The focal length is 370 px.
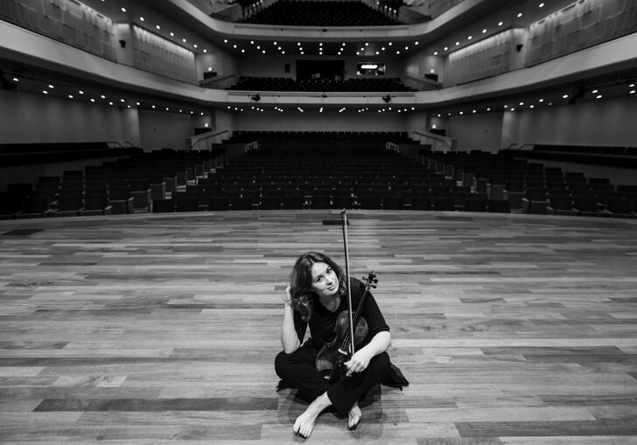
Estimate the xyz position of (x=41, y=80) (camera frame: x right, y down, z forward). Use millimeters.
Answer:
(-5648, -2891, 7613)

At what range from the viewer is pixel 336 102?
1412 centimetres

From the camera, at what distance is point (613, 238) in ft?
12.0

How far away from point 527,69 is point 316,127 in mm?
9752

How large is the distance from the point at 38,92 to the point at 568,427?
1117 cm

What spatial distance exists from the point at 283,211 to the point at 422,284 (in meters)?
2.77

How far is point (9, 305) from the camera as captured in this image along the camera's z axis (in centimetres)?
215

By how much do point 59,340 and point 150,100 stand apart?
11.1 meters

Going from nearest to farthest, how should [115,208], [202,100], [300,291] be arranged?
[300,291]
[115,208]
[202,100]

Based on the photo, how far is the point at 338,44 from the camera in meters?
15.0

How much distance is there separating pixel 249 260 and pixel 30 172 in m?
7.34

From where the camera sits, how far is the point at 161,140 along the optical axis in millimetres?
14297

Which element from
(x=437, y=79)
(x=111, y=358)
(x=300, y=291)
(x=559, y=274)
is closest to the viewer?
(x=300, y=291)

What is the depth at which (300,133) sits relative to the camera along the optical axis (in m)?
16.2

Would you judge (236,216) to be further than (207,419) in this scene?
Yes

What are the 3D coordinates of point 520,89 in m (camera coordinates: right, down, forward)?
(5.24, -3.45, 9.70)

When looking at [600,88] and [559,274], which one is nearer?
[559,274]

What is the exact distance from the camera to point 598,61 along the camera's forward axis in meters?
7.00

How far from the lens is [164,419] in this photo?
1303 millimetres

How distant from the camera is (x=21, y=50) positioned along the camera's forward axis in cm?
597

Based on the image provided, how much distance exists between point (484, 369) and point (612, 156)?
29.0ft

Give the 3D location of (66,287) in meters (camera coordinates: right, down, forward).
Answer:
(-1.63, 0.42, 2.41)

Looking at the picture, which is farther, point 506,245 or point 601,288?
point 506,245
